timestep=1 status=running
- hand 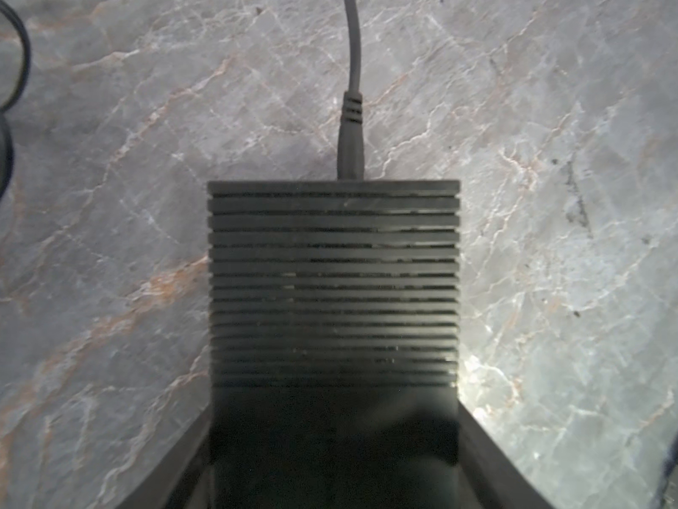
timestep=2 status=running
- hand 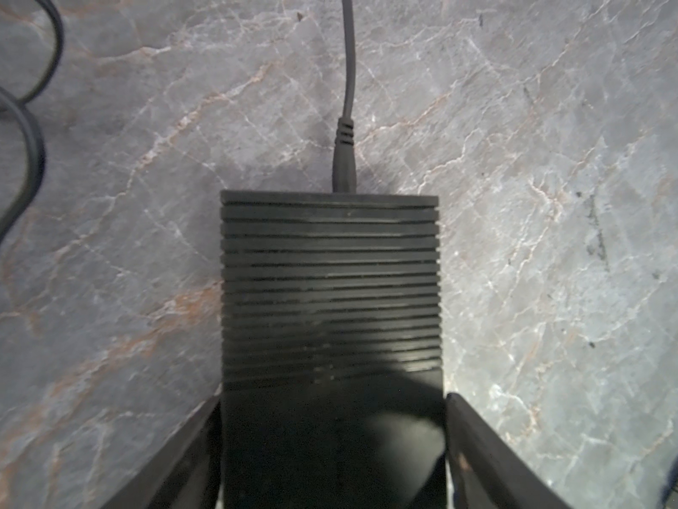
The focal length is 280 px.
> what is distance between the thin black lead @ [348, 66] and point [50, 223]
~118 mm
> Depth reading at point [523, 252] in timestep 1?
~131 mm
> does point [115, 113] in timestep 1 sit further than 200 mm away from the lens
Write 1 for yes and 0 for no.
0
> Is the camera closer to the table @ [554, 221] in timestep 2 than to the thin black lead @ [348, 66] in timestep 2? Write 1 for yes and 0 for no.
0
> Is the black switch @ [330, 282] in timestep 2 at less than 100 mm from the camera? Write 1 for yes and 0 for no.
1
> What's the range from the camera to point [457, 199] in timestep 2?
~124 mm
